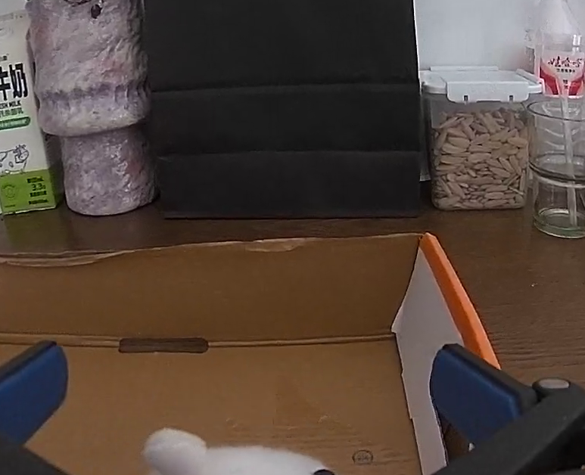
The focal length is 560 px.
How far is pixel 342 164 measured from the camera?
20.35 inches

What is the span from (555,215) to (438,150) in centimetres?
12.5

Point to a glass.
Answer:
(570,166)

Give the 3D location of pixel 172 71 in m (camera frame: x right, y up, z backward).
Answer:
(-0.112, 0.157, -0.507)

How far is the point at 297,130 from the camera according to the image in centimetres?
51.3

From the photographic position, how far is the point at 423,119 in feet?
1.687

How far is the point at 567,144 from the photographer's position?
0.438 meters

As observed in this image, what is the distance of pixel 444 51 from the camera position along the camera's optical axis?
1.858ft

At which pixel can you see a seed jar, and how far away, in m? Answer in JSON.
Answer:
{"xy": [477, 141], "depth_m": 0.496}

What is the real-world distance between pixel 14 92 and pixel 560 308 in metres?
0.569

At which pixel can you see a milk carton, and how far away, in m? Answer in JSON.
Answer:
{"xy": [14, 115], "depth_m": 0.564}

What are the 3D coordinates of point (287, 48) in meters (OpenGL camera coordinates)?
(-0.003, 0.169, -0.487)

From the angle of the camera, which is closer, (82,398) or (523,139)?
(82,398)

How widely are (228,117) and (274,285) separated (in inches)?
9.32

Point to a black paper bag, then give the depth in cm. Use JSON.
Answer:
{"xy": [283, 39], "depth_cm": 48.5}

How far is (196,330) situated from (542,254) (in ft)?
0.927

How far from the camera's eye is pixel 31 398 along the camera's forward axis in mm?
107

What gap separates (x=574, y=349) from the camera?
0.314 m

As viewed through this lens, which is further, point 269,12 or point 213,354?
point 269,12

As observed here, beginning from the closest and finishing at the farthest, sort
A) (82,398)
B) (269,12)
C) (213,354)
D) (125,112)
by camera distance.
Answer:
(82,398)
(213,354)
(269,12)
(125,112)

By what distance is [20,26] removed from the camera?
1.769ft
